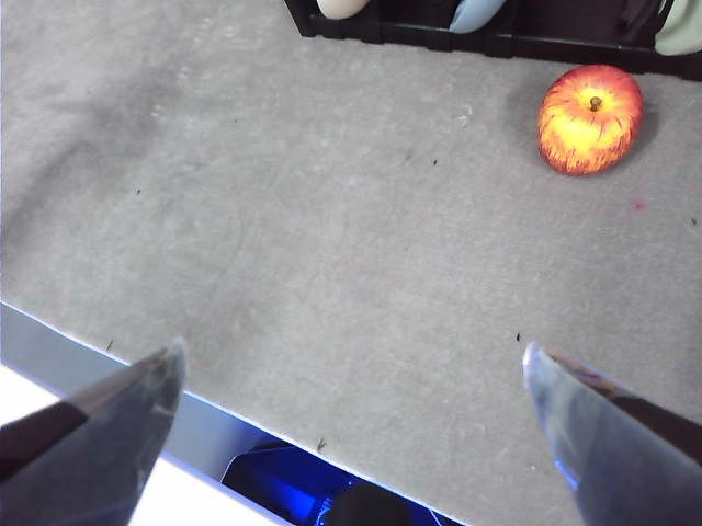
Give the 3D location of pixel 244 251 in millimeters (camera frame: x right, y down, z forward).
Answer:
(-104, -9, 443)

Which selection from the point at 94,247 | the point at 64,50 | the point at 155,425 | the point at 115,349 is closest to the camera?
the point at 155,425

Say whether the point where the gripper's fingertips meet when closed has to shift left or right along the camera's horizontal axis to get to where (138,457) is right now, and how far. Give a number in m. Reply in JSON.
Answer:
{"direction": "left", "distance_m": 0.047}

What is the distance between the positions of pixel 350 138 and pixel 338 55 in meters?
0.104

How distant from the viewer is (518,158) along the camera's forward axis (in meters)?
0.408

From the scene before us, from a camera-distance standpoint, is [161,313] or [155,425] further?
[161,313]

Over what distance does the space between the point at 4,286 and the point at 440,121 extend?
1.511 ft

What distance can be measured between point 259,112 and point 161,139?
0.112 m

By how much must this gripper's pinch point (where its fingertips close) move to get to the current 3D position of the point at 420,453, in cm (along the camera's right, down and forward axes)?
(4.2, 10.7, 21.0)

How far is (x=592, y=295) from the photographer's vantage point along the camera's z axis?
1.156 feet

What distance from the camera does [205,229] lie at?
0.463 metres

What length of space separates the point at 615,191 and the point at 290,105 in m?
0.306

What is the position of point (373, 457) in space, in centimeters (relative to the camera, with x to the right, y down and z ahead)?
(1.0, 13.9, 35.0)

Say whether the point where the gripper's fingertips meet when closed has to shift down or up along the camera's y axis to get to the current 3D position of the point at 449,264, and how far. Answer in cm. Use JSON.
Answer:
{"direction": "up", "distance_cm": 2.3}

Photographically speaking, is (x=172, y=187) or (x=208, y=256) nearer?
(x=208, y=256)

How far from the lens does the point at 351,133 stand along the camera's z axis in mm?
461

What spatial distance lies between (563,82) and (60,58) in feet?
1.987

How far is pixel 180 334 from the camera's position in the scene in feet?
1.403

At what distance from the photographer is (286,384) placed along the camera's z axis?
0.387 metres

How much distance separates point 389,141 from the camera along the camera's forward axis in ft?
1.465

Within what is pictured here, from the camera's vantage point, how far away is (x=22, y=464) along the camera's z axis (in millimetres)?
74

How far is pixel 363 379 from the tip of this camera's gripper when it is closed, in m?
0.248

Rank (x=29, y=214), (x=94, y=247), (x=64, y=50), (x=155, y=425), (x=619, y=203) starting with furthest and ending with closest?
(x=64, y=50), (x=29, y=214), (x=94, y=247), (x=619, y=203), (x=155, y=425)

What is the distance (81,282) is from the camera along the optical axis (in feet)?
1.568

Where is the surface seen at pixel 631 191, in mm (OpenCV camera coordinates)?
(203, -53, 373)

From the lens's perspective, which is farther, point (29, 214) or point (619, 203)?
point (29, 214)

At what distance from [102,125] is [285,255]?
29.6 cm
